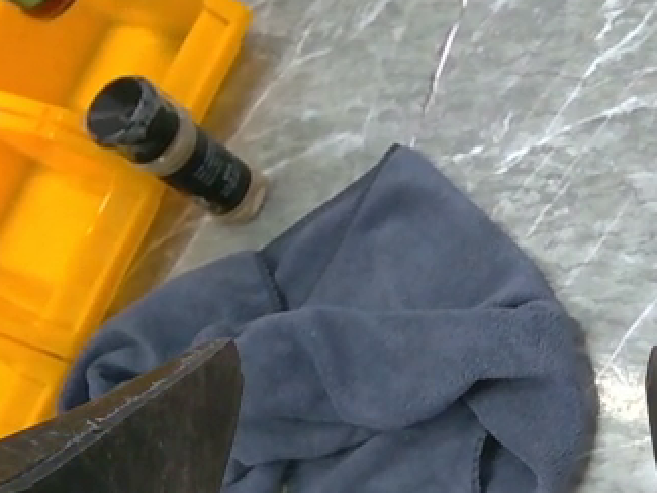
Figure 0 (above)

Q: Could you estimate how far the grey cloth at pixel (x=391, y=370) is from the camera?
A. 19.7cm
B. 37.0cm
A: B
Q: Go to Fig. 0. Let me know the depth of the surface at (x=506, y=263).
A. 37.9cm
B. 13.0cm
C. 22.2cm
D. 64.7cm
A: A
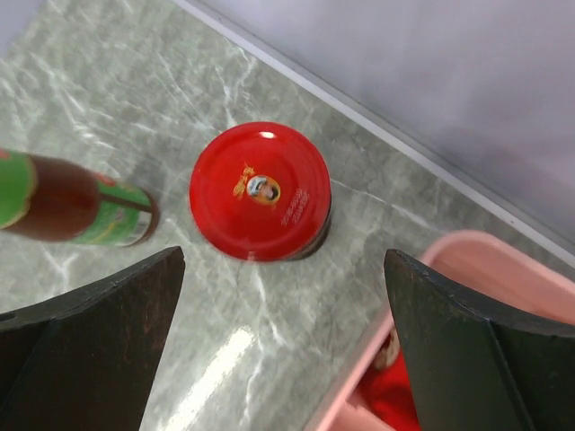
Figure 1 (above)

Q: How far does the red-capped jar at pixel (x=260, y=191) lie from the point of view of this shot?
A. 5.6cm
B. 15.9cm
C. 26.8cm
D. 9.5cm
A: B
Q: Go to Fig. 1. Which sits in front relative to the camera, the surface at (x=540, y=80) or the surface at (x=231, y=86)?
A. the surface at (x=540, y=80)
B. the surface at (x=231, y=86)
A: A
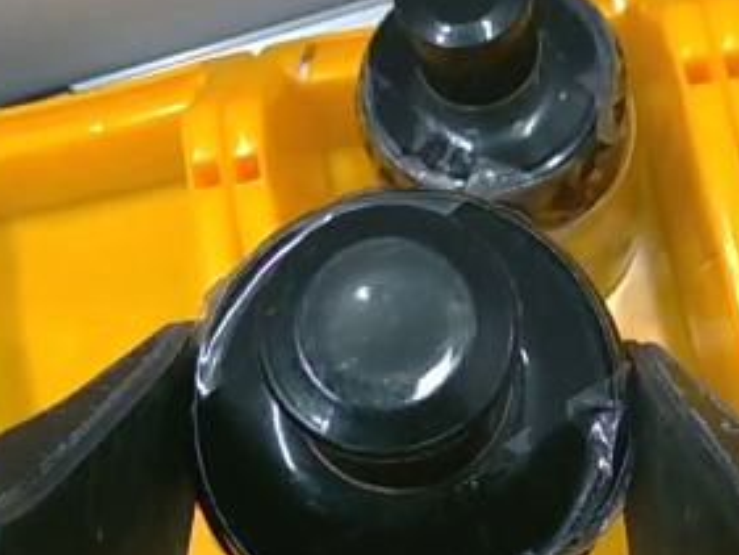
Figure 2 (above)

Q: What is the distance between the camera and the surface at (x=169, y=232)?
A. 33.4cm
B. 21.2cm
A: A
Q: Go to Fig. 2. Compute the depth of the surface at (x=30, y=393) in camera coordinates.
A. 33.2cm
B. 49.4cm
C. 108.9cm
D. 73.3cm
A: A
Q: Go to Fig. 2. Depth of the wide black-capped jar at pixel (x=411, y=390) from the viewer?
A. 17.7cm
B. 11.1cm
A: B
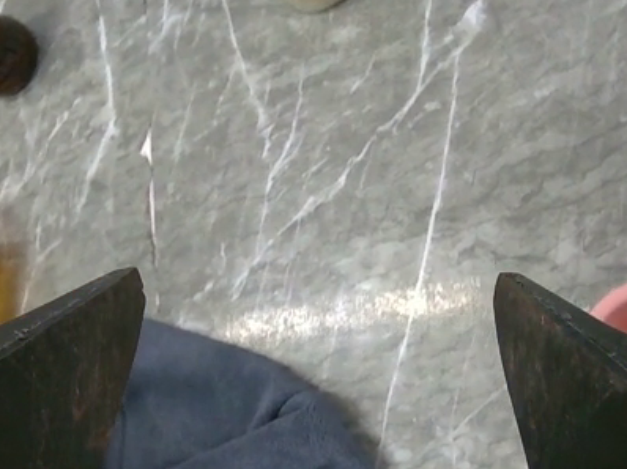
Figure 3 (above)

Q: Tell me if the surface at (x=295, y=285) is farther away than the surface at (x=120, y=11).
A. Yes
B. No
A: B
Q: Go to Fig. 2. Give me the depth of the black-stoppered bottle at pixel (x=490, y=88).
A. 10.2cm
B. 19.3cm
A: B
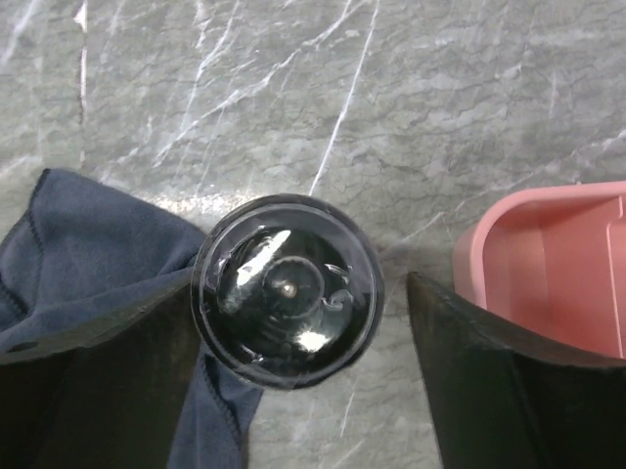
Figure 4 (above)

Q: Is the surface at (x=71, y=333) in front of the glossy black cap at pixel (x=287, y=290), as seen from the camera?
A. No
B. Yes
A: B
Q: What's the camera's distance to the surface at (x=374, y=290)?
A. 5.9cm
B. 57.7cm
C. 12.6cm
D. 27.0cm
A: C
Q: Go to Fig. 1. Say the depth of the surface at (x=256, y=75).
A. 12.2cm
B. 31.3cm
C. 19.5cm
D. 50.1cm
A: B
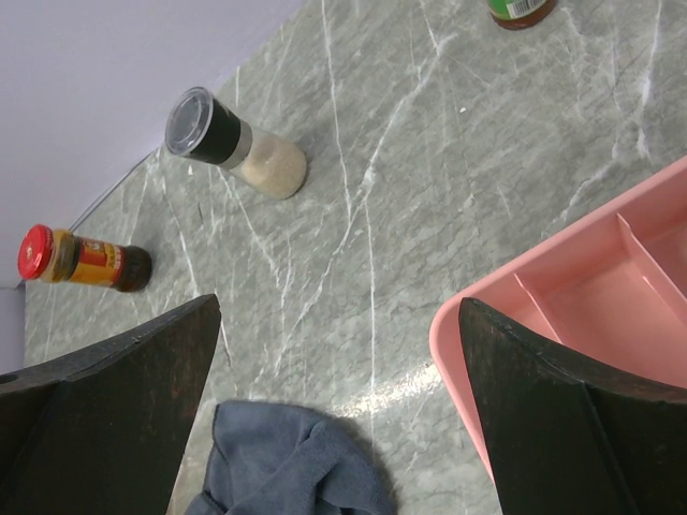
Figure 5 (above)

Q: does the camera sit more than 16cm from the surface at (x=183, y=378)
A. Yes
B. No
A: B
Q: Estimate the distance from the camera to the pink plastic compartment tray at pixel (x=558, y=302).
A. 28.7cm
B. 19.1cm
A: A
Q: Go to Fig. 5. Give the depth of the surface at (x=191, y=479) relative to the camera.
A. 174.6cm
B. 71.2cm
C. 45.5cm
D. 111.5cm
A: C
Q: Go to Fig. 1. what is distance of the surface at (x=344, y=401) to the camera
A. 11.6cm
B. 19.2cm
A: B
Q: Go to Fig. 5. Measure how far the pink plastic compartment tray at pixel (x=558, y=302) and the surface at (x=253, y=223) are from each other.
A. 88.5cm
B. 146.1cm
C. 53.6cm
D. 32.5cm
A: D
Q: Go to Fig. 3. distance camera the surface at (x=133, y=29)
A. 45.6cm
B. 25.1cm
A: A
